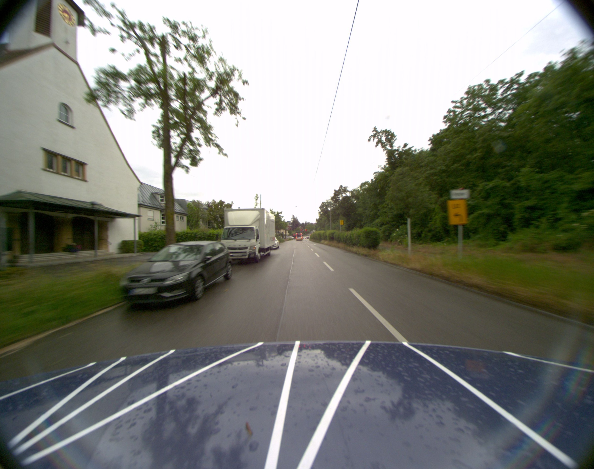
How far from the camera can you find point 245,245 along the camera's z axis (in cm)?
1136

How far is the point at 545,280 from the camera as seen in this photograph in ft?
14.4

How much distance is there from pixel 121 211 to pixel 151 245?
5117 mm

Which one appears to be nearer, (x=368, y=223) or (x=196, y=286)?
(x=196, y=286)

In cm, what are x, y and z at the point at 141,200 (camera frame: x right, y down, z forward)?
(-1963, -463, 2622)

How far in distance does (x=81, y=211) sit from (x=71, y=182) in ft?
10.2

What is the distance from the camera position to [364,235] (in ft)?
50.4

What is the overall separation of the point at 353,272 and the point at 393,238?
1578 centimetres

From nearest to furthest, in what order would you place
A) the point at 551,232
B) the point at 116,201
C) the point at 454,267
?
the point at 454,267
the point at 551,232
the point at 116,201

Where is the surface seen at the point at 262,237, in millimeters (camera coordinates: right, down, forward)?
(-2261, 53, 13061)

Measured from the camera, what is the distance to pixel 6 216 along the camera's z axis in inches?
410

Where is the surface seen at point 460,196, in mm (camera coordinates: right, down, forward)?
(5758, -1421, 7417)

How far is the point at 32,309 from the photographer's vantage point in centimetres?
395

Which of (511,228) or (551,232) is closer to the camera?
(551,232)

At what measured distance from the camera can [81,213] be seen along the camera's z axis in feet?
40.6

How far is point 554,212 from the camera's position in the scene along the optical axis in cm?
1098

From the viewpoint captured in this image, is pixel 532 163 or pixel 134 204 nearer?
pixel 532 163

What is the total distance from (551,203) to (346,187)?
30.6 metres

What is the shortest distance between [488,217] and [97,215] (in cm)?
2519

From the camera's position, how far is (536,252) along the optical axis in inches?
402

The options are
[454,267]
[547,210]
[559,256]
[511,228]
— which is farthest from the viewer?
[511,228]

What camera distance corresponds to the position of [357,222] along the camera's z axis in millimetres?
42654

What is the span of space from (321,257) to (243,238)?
5.85 meters
